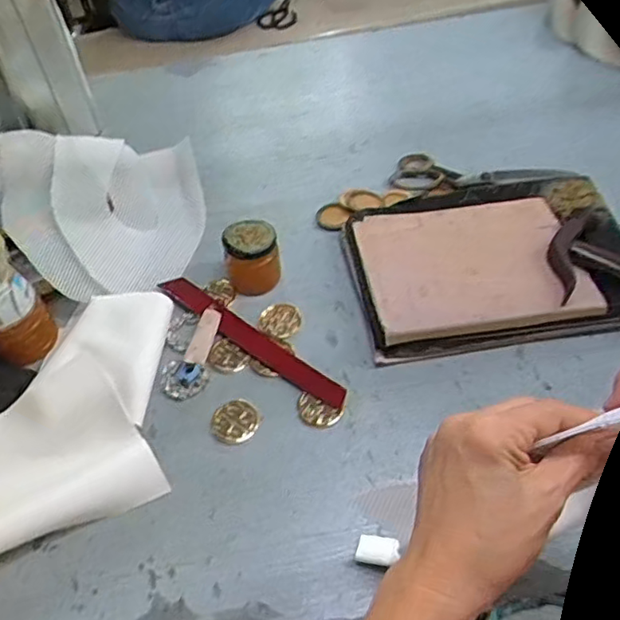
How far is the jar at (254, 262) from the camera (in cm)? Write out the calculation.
Opposite edges: (251, 219), (251, 296)
True span across the line of sight: about 8.6 cm
Apparent span = 296 - 219 = 77 px
Focal length: about 610 px
Distance from the camera = focal length * true span / apparent span = 610 * 8.6 / 77 = 68.1 cm
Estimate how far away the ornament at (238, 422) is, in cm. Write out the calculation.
Opposite edges: (210, 421), (260, 421)
True span across the line of sight: about 4.9 cm
Apparent span = 260 - 210 = 50 px
Distance from the camera = focal length * true span / apparent span = 610 * 4.9 / 50 = 59.8 cm
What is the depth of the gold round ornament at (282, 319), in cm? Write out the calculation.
Opposite edges: (258, 321), (301, 321)
True span across the line of sight: about 4.8 cm
Apparent span = 301 - 258 = 43 px
Distance from the camera = focal length * true span / apparent span = 610 * 4.8 / 43 = 68.1 cm
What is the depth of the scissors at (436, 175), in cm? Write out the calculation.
Opposite edges: (391, 174), (577, 174)
True span across the line of sight: about 24.1 cm
Apparent span = 577 - 391 = 186 px
Distance from the camera = focal length * true span / apparent span = 610 * 24.1 / 186 = 79.0 cm
